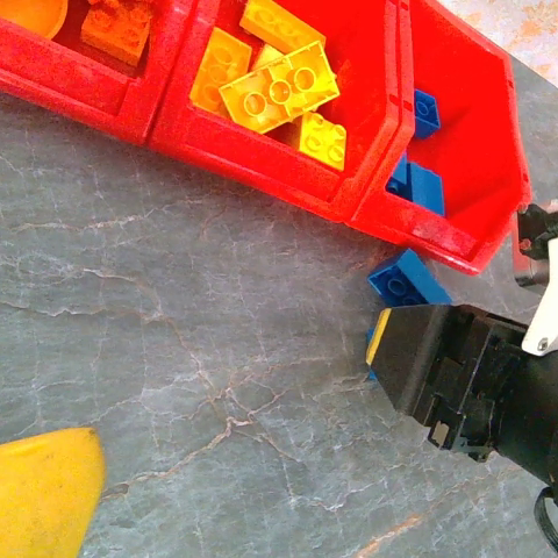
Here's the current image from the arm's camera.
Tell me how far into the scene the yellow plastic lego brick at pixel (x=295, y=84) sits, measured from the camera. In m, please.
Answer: Approx. 0.256 m
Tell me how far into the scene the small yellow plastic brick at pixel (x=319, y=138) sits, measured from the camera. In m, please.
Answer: Approx. 0.269 m
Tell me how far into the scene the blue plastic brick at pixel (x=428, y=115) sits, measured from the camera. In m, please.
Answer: Approx. 0.385 m
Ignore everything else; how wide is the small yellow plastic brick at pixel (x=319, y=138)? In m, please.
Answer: Approx. 0.035 m
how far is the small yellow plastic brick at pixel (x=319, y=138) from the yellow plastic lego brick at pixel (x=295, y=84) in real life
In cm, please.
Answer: Approx. 3.3 cm
